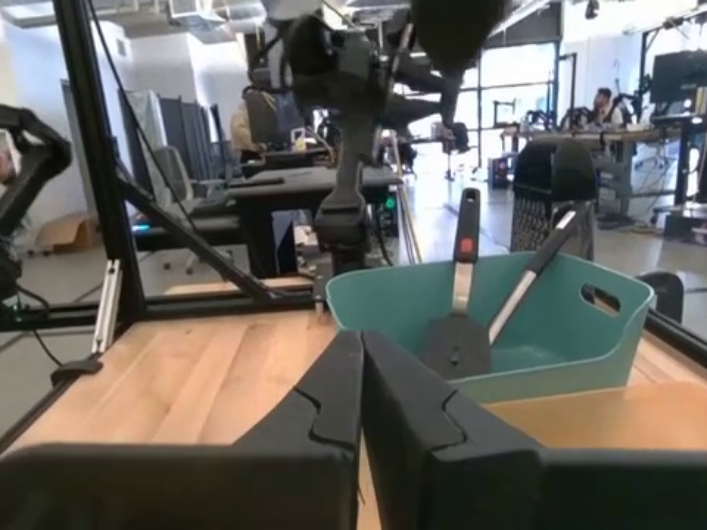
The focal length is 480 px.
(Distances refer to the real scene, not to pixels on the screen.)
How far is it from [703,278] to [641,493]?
368.5 cm

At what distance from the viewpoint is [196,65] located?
481.4 cm

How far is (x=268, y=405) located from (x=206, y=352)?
0.568 feet

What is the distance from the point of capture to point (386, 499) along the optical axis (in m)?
0.080

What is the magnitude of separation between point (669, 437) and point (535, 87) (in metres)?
5.018

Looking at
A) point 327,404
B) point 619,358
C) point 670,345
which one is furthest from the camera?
point 670,345

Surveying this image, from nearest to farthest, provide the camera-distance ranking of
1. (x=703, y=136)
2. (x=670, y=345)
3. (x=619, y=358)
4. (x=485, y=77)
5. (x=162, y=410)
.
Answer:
(x=619, y=358)
(x=162, y=410)
(x=670, y=345)
(x=703, y=136)
(x=485, y=77)

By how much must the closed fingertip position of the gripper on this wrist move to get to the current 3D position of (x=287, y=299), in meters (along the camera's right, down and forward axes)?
(-0.109, 0.037, 0.652)

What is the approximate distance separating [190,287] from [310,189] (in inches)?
17.65

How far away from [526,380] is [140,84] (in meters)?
5.239

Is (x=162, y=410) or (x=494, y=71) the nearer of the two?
(x=162, y=410)

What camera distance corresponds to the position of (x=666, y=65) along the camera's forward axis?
3.706 meters

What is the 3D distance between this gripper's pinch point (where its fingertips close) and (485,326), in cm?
43.8

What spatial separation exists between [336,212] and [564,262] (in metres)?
0.334

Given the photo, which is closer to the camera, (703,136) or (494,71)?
(703,136)

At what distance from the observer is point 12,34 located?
13.547 ft

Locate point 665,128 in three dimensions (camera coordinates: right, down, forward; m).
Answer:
(2.414, -1.059, 3.868)

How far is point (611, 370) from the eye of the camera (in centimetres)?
37.6

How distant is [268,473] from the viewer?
0.113 feet

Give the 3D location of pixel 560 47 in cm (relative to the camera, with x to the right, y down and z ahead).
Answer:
(199.5, -210.5, 475.8)

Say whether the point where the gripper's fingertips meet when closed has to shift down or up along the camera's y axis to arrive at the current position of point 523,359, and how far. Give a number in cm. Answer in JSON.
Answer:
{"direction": "down", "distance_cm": 8.2}

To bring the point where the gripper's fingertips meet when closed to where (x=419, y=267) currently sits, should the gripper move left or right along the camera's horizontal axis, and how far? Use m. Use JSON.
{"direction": "right", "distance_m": 0.066}

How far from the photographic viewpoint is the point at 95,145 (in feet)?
2.177

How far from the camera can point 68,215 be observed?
4577mm

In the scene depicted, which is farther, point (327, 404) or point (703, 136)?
point (703, 136)

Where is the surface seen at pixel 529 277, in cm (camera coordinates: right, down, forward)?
(18.2, 1.3, 51.0)

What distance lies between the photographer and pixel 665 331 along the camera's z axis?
1.933 feet
